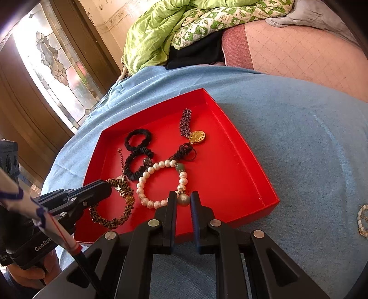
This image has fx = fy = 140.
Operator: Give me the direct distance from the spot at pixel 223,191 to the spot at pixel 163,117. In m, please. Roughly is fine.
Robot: Around 0.19 metres, point to point.
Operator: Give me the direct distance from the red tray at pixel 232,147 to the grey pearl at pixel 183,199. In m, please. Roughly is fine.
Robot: Around 0.10 metres, point to point.
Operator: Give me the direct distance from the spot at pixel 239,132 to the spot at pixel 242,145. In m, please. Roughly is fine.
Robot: Around 0.06 metres, point to point.
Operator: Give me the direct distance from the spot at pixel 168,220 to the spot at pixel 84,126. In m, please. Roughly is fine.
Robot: Around 0.56 metres, point to point.
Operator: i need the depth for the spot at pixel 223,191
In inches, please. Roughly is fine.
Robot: Maybe 6 inches.
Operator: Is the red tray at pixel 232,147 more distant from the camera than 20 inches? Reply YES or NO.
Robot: NO
